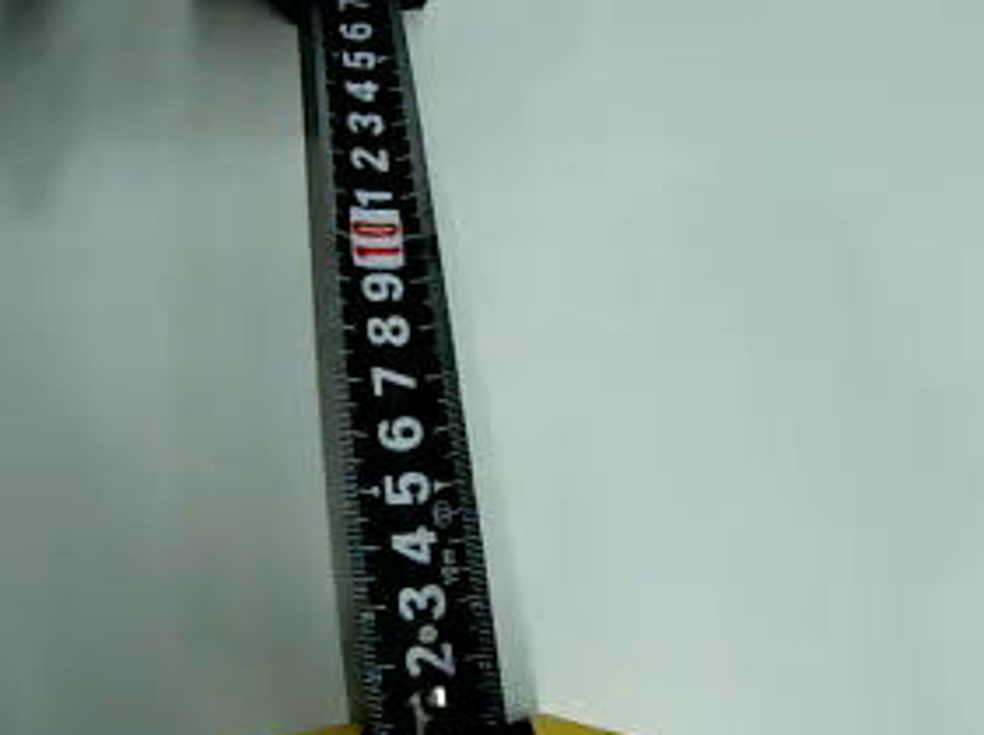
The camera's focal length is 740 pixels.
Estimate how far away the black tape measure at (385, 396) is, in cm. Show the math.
Real size: about 2.2 cm
Opposite edges: (327, 403), (456, 388)
Size in pixels = sqrt((456 - 327)^2 + (403 - 388)^2) = 130 px
Distance from the camera = focal length * real size / size in pixels = 740 * 2.2 / 130 = 12.5 cm
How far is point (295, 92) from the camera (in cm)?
17.1
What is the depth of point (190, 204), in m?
0.162
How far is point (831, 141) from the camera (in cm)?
16.7
